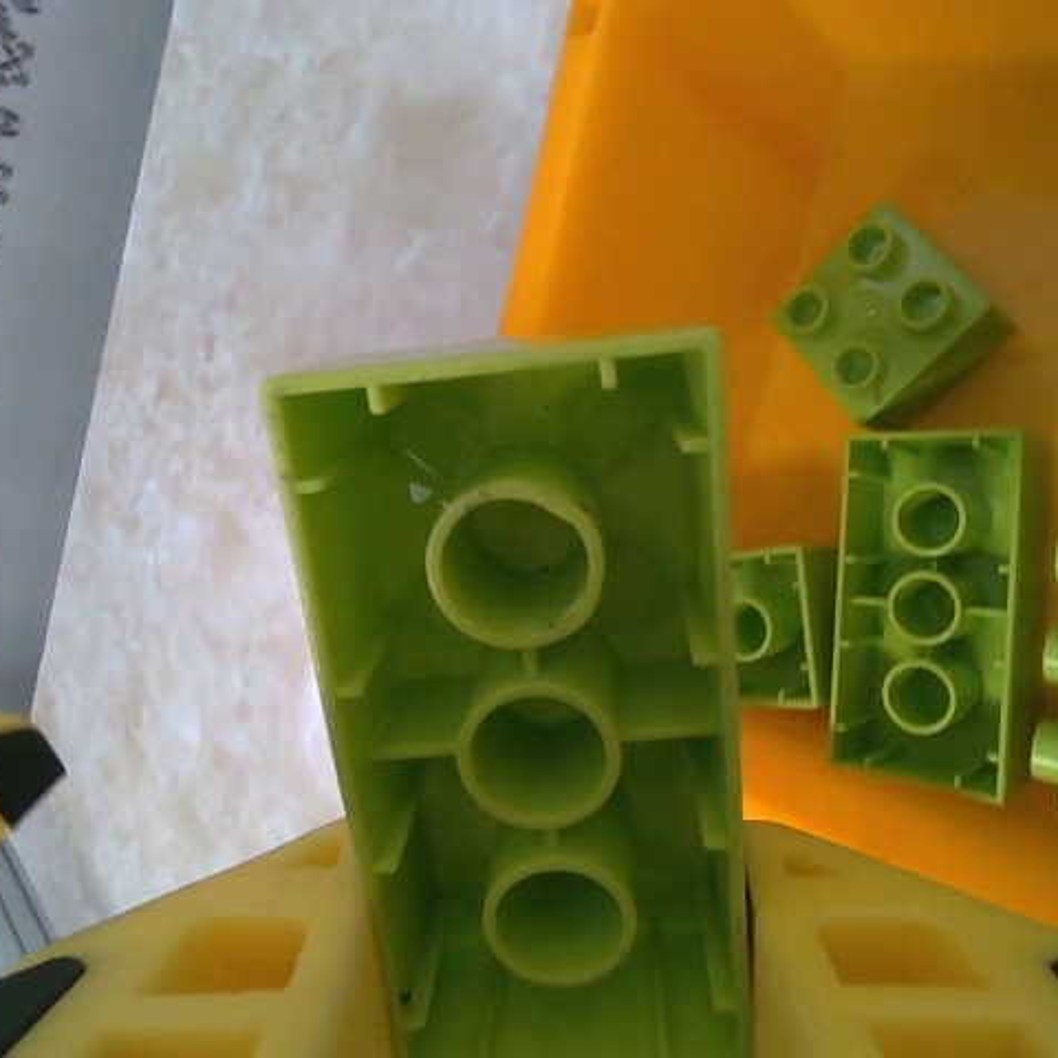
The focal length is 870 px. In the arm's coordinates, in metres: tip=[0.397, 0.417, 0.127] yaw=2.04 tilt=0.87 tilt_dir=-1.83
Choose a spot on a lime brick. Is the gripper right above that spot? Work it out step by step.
Lime brick: at (523, 728)
Spot straight below the gripper: (572, 865)
Error right in the image ≈ 0.005 m (as if seen from straight overhead; perspective puts the point's pixel left of the landing spot)
Error up in the image ≈ 0.017 m
Image right, in the arm's axes = (cos(yaw), sin(yaw)) = (cos(2.04), sin(2.04)) = (-0.452, 0.892)
Image up, in the arm's axes = (-sin(yaw), cos(yaw)) = (-0.892, -0.452)
Move = error right * image right + error up * image up = 0.005 * (-0.452, 0.892) + 0.017 * (-0.892, -0.452) = (-0.017, -0.003) m
Goal = tip + move = (0.397, 0.417) + (-0.017, -0.003) = (0.380, 0.414) m
Length of the move = sqrt((-0.017)^2 + (-0.003)^2) = 0.017 m
Lined up (within 0.02 m)? 0.017 < 0.02, so yes
